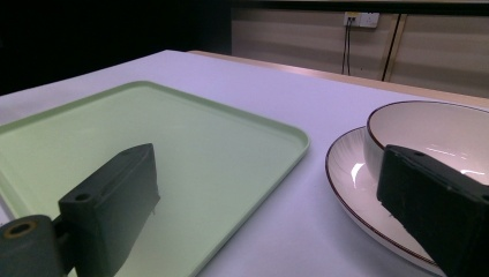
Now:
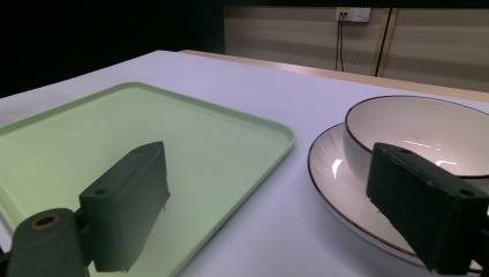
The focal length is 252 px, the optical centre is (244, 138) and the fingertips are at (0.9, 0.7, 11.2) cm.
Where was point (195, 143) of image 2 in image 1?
[204, 144]
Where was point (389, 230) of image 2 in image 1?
[406, 236]
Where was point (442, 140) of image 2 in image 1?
[469, 148]
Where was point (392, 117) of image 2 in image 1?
[415, 122]
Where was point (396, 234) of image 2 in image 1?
[412, 241]
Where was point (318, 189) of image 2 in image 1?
[338, 194]
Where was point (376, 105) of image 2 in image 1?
[400, 110]
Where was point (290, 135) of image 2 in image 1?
[304, 139]
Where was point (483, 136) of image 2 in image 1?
out of view
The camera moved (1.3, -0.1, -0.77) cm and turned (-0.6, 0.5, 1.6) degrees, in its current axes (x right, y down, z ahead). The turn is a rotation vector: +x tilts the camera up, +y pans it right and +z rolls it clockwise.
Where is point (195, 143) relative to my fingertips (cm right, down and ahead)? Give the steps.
Match in image 1: (204, 144)
Lens distortion: small
Without the rotation = (204, 144) rotated by (0.6, -0.5, -1.6) degrees = (202, 143)
Parallax in x = 202 − 195 = 7 px, too small to triangulate
Estimated depth ≈ 31.8 cm
Right of the camera = (x − centre x) × depth ÷ focal length = (195 − 244) × 31.8 ÷ 252 = -6.2 cm
Down from the camera = (y − centre y) × depth ÷ focal length = (143 − 138) × 31.8 ÷ 252 = 0.6 cm
From the fingertips = (right, down, depth) − fingertips = (-6.2, 0.6, 31.8) − (0.9, 0.7, 11.2) = (-7.1, -0.1, 20.6) cm
Is that point where the fingertips would close? no
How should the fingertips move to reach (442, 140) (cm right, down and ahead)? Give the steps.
Match in image 1: (469, 148)
Lens distortion: small
Without the rotation = (469, 148) rotated by (0.6, -0.5, -1.6) degrees = (465, 139)
Parallax in x = 465 − 442 = 23 px
Pixels from centre = 465 − 244 = 221 px
Depth = (focal length × move right − pixels from centre × move ahead) ÷ parallax = (252 × 1.3 − 221 × (-0.77)) ÷ 23 = (327.6 − (-170.17)) ÷ 23 = 497.77 ÷ 23 = 21.6 cm
Right of the camera ≈ 17.2 cm
Down from the camera ≈ 0.2 cm
From the fingertips = (right, down, depth) − fingertips = (17.2, 0.2, 21.6) − (0.9, 0.7, 11.2) = (16.3, -0.5, 10.4) cm
Is that point where the fingertips would close? no
